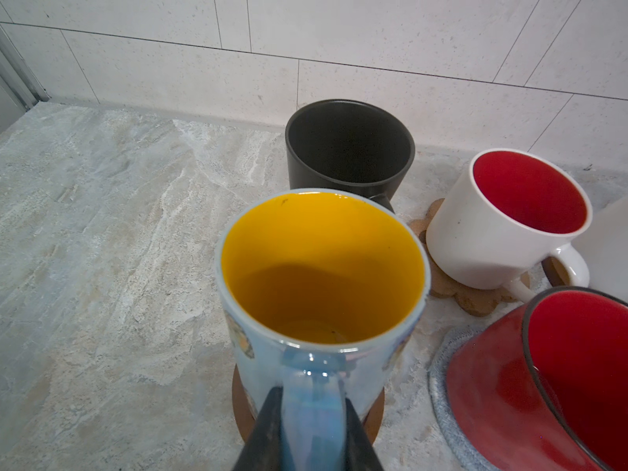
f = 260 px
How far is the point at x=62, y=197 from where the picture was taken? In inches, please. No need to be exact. I'd say 11 in.
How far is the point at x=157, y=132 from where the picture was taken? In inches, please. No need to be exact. I'd say 14 in.
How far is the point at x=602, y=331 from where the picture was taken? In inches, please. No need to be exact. I'd say 6 in.
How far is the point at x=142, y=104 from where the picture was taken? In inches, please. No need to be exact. I'd say 16 in.
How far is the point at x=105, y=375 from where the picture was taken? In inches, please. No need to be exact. I'd say 7 in.
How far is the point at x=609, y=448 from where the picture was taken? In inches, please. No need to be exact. I'd say 6 in.
